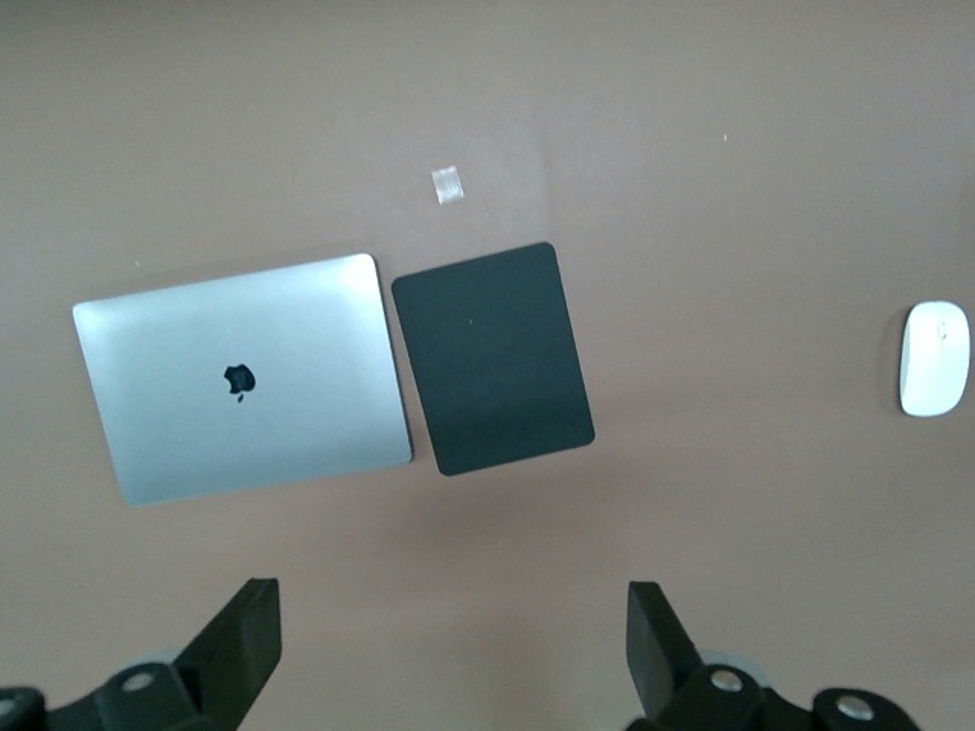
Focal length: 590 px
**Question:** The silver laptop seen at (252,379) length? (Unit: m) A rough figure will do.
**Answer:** 0.30 metres.

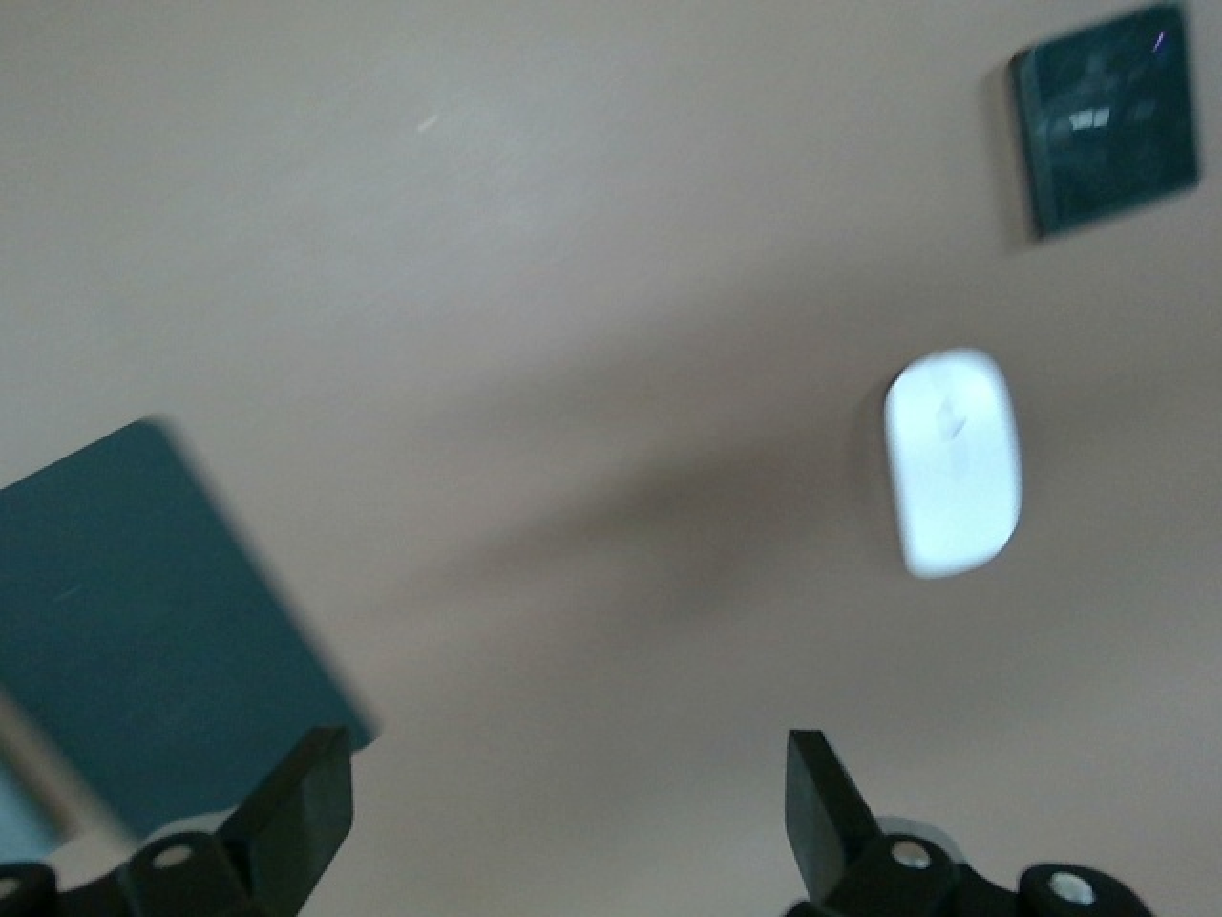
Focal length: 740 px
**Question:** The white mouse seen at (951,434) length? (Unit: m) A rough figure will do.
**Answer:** 0.12 metres.

